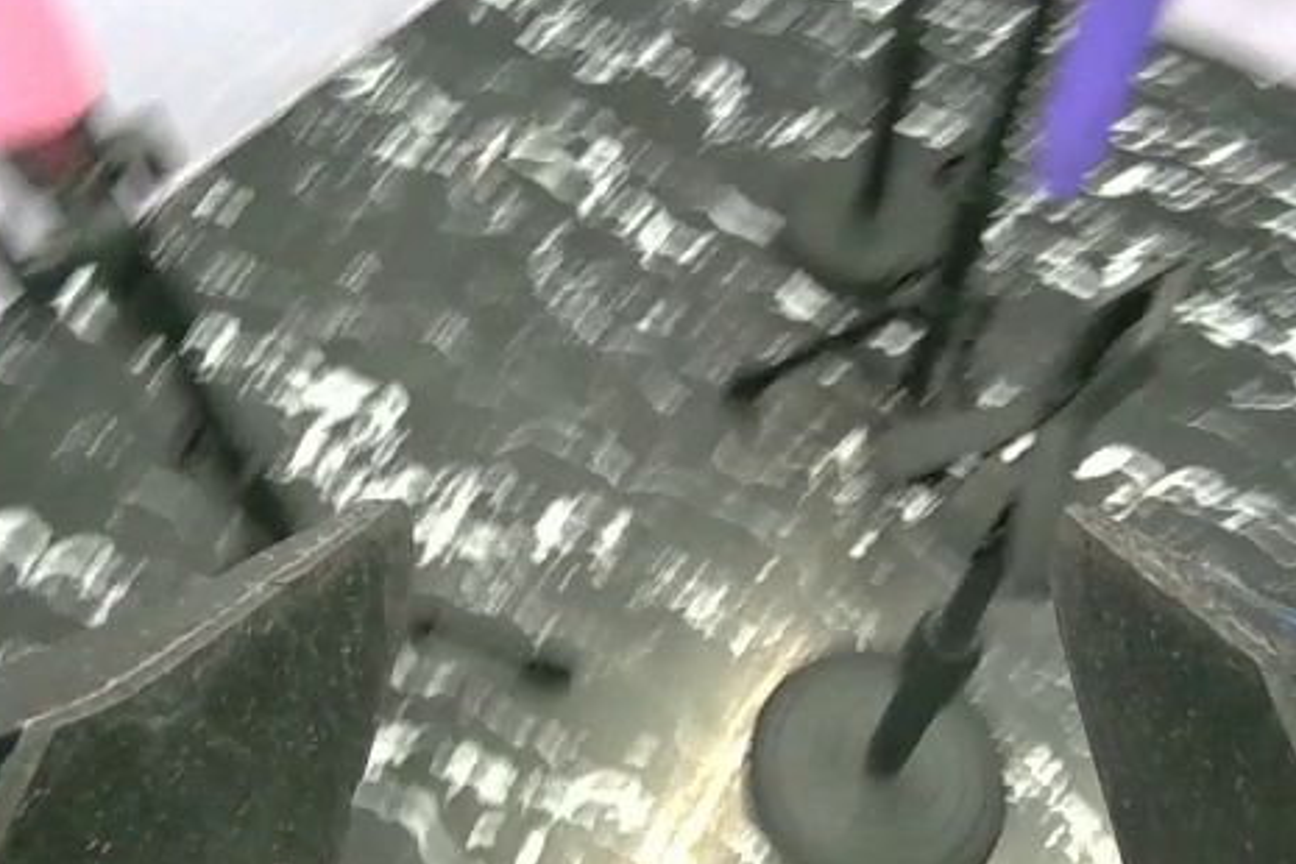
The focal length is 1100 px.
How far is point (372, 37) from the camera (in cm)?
73.3
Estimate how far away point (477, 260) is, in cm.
62.2
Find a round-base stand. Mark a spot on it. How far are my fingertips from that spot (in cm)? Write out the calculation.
Where the fingertips would meet: pixel (729, 527), depth ~ 14.9 cm
Round-base stand: pixel (896, 843), depth ~ 44.7 cm
Ahead = object depth - fingertip depth = 44.7 - 14.9 = 29.8 cm
Right of the fingertips ~ 6.5 cm
Down from the fingertips ~ 16.6 cm
Straight-line distance = sqrt(ahead**2 + right**2 + down**2) = sqrt(29.8**2 + 6.5**2 + 16.6**2) = 34.7 cm
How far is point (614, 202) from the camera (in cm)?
65.7
